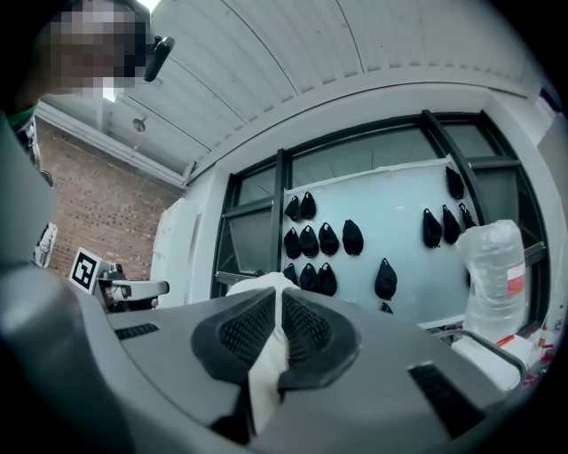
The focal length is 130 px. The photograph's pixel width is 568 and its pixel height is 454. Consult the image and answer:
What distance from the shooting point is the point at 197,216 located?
1.66 meters

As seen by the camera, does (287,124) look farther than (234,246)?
No

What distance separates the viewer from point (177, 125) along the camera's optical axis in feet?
4.58

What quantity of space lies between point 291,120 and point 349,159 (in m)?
0.74

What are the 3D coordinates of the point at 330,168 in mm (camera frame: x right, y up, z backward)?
(557, 589, -1342)

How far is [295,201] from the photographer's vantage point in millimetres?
1264

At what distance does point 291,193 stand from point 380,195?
2.733 feet

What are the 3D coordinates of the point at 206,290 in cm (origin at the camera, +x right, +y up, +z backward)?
(-89.8, -84.2, -144.4)

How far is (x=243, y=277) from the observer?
131.2 centimetres

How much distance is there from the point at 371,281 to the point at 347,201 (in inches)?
25.68

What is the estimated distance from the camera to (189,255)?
142.9 centimetres

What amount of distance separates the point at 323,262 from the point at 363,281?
333 mm

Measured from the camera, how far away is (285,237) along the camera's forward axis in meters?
1.20

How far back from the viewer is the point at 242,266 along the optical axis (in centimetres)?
177.5

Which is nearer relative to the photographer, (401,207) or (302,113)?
(401,207)

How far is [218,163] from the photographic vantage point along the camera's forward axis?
1855mm

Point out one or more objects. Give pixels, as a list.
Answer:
- white cloth (264,369)

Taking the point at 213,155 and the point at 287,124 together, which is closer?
the point at 287,124
